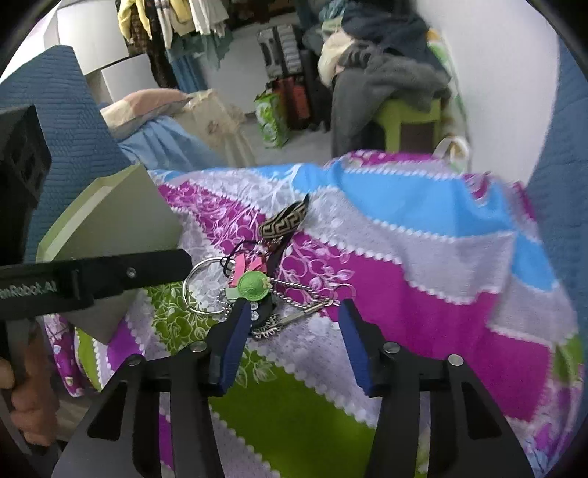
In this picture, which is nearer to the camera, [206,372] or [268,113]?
[206,372]

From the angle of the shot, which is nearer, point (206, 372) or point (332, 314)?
point (206, 372)

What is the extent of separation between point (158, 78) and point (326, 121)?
4.375ft

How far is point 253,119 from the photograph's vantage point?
1.988 metres

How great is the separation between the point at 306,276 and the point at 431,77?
1.798ft

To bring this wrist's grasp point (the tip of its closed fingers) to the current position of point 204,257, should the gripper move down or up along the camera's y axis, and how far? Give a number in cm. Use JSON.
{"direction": "up", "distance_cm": 2.4}

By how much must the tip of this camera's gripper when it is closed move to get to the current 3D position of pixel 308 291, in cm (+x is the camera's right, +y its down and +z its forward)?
(1.3, 0.0, 5.0)

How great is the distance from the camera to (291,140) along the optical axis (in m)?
1.416

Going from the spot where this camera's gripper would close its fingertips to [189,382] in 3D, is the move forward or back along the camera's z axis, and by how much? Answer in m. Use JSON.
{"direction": "back", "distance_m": 0.073}

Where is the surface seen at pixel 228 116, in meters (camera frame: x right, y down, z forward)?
(-0.235, -0.476, 0.717)

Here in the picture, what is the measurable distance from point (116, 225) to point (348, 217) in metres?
0.227

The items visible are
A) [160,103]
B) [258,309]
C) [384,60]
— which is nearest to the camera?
[258,309]

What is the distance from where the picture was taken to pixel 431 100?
1.313 feet

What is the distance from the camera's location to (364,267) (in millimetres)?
176

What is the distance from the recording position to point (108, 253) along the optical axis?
16.9cm

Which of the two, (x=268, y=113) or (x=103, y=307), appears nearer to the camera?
(x=103, y=307)

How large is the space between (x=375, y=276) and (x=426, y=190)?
0.106 m

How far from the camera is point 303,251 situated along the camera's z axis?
0.658ft

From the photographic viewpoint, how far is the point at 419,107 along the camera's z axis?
416 millimetres

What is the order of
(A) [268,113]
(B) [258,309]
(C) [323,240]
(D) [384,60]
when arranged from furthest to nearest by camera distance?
(A) [268,113] > (D) [384,60] > (C) [323,240] > (B) [258,309]

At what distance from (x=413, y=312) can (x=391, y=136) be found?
518mm

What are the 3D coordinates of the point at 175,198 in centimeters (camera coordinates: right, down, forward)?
(-16.5, -6.8, 28.8)

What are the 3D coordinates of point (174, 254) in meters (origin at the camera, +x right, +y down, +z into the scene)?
(-0.064, 0.005, 0.112)

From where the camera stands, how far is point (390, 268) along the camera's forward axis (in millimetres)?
165

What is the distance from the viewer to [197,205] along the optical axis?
0.279m

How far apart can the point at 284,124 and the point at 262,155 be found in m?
0.280

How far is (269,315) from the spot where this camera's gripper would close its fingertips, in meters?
0.043
